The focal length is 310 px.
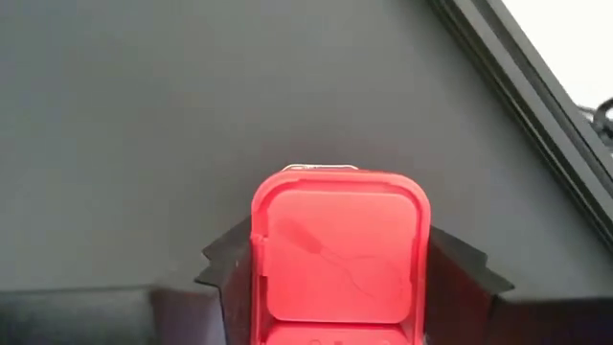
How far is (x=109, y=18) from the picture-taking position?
0.533 feet

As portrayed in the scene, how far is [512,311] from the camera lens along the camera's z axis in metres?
0.052

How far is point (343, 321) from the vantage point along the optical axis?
0.280 feet

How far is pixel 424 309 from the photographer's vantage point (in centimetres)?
8.3

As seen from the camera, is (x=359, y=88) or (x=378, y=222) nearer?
(x=378, y=222)

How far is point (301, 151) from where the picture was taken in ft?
0.562

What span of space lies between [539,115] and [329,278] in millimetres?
152

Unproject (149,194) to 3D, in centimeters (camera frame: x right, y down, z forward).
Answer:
(-8.7, 1.1, 16.9)

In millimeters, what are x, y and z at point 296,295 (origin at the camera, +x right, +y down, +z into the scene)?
(-3, 33, 84)

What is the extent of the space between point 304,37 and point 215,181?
0.301 feet

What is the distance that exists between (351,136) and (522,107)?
0.307 ft

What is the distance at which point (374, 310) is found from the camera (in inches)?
3.33

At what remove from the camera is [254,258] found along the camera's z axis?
0.081 meters

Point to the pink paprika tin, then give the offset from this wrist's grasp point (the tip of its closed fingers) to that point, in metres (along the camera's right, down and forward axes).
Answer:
[341, 254], offset (-0.002, 0.003, -0.026)

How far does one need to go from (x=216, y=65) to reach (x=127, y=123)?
57 millimetres

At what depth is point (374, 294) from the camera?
0.276 ft

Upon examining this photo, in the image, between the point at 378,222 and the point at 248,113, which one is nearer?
the point at 378,222
